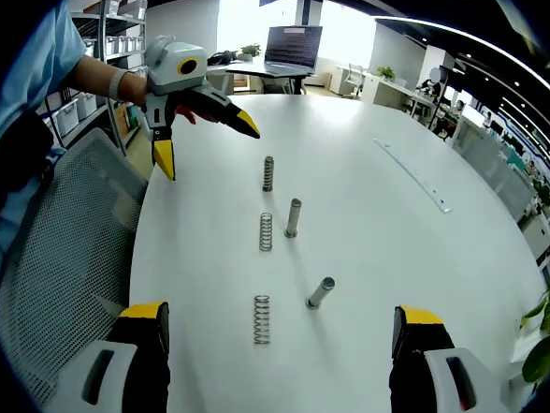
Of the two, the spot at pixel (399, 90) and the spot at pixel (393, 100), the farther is the spot at pixel (393, 100).
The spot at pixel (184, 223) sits 261 millimetres from the camera.
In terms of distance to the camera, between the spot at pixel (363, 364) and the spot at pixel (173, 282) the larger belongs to the spot at pixel (173, 282).
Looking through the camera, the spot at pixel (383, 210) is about 308 millimetres away.
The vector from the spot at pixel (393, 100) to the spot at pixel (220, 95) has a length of 3993 millimetres.
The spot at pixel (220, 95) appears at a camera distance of 253 millimetres.
